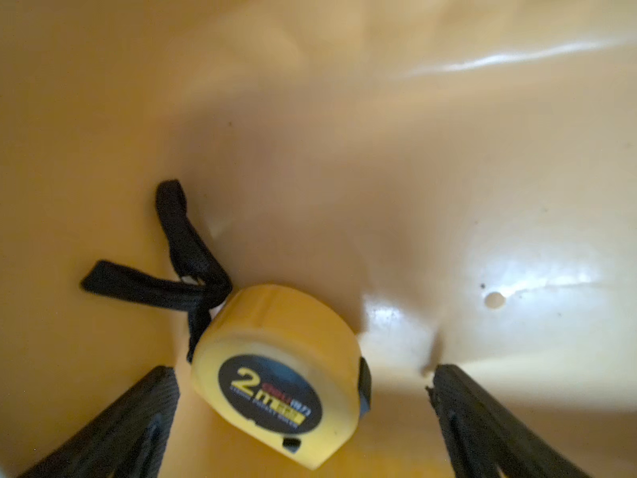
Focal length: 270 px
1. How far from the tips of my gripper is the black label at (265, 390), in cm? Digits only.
1.2
